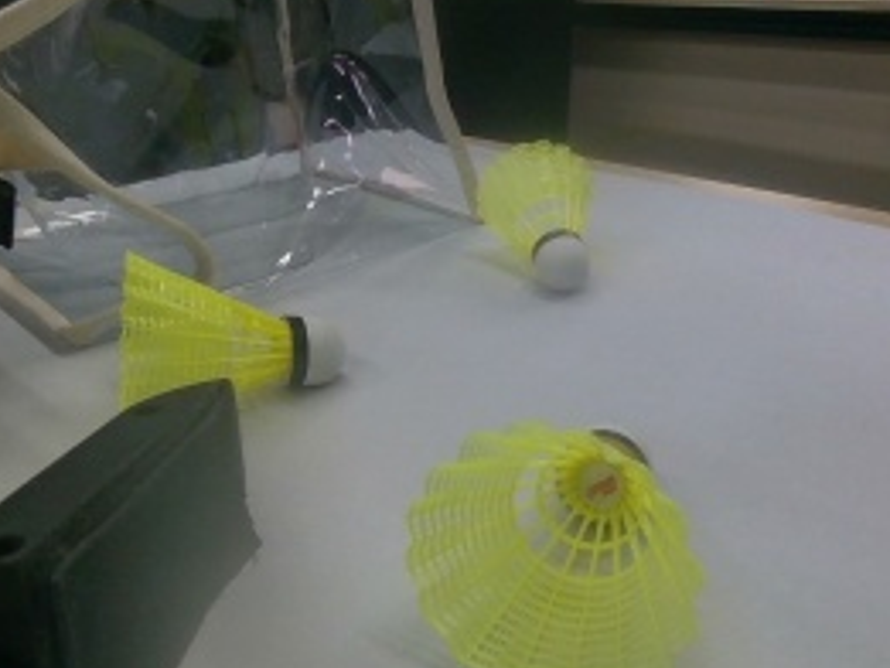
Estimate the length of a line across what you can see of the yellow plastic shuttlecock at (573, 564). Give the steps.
Real span: about 6.4 cm
Edges: (410, 564), (697, 564)
Span in pixels = 697 - 410 = 287 px
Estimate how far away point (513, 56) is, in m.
1.282
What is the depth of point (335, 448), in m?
0.251
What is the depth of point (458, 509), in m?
0.175
